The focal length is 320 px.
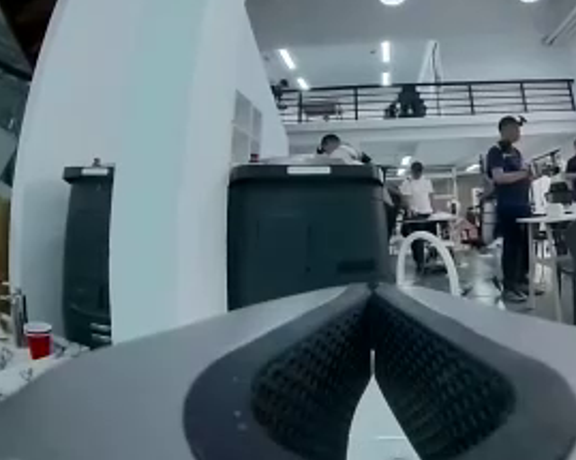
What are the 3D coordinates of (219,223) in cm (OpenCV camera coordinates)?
(-19.7, -1.5, 97.2)

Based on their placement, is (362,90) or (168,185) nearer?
(168,185)

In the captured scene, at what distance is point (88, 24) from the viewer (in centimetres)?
130.4

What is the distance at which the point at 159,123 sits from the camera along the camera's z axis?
2.601ft

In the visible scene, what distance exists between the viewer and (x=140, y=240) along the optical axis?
0.814 metres

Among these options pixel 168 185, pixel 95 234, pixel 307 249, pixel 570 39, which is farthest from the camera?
pixel 570 39

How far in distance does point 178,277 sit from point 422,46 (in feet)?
22.420

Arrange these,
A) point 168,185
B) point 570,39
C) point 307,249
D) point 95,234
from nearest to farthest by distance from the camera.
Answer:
point 168,185, point 307,249, point 95,234, point 570,39

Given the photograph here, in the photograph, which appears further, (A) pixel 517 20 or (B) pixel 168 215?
(A) pixel 517 20

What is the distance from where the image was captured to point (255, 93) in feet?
10.188

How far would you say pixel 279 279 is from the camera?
1055 mm

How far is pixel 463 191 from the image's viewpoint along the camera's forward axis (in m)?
5.908

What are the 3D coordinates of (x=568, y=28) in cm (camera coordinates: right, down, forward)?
(562.1, -374.7, 404.5)

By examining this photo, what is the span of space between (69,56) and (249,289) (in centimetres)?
133.7

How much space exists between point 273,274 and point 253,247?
104 mm

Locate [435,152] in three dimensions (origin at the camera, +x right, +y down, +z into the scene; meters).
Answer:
(2.978, -1.463, 5.981)

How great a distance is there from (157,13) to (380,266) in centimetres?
104.5

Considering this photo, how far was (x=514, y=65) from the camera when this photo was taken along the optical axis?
498.1 centimetres

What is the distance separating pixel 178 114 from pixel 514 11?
7.606 m

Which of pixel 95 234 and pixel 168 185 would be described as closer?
pixel 168 185

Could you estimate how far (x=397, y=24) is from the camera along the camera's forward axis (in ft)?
17.584

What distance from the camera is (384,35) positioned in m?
5.482

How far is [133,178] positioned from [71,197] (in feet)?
2.125
